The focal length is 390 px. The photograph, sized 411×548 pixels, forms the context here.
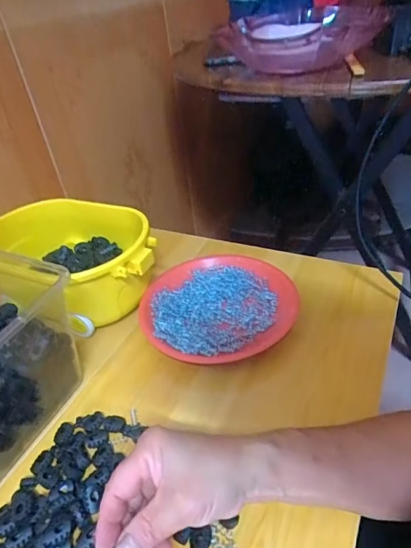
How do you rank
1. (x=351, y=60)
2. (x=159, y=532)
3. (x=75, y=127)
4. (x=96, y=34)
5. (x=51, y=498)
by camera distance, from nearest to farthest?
1. (x=159, y=532)
2. (x=51, y=498)
3. (x=351, y=60)
4. (x=96, y=34)
5. (x=75, y=127)

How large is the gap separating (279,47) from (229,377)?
456mm

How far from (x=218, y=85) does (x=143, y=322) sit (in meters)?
0.417

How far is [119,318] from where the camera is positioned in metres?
0.512

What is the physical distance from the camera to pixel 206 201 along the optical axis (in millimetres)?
1159

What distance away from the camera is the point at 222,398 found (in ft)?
1.435

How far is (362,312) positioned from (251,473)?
0.291 meters

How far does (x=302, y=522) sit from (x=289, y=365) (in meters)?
0.175

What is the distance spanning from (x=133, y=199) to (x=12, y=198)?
365 mm

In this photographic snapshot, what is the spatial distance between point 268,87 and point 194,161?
45.7cm

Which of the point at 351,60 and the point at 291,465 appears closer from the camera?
the point at 291,465

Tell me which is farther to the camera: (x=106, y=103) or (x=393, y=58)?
(x=106, y=103)

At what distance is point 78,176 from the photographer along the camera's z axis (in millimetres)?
904

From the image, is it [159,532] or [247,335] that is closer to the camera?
[159,532]

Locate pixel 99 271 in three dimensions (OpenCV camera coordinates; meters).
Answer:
(-0.120, -0.002, 0.447)

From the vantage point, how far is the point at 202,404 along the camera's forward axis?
0.423 meters

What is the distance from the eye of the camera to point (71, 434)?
0.390 meters

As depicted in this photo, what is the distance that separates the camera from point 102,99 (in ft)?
2.817

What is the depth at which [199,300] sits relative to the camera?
513 mm

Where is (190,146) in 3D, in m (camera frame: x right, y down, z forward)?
(-0.037, -0.313, 0.968)

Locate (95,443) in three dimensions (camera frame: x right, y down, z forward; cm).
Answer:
(-10.6, 16.4, 38.2)

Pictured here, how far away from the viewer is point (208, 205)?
1186 millimetres

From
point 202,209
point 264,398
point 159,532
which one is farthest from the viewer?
point 202,209
